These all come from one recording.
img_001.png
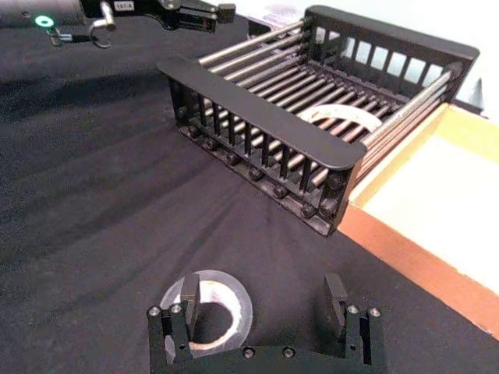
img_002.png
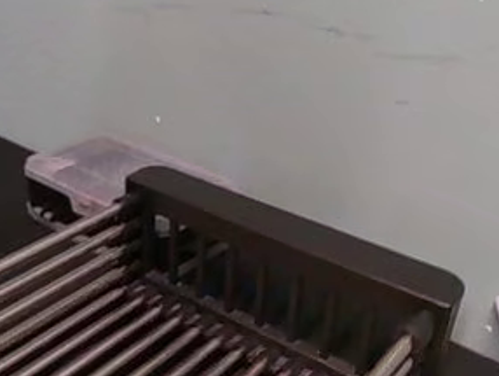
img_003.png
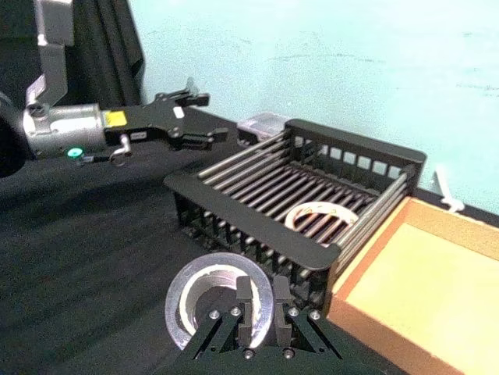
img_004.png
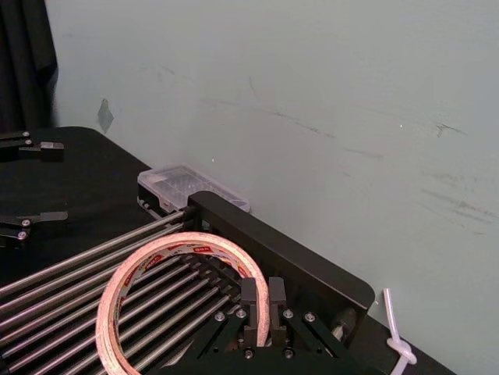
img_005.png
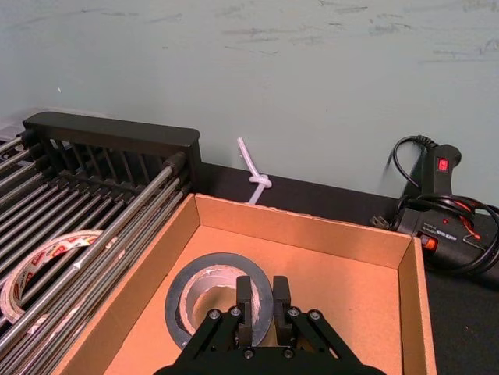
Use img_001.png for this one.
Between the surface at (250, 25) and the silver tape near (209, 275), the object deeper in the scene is the surface at (250, 25).
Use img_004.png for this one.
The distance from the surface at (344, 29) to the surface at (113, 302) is 12.1 inches.
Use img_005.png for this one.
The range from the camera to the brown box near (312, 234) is 10.6 inches.
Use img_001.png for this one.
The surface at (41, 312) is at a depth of 8.4 inches.
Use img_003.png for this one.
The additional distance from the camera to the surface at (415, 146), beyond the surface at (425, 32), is 2.6 inches.
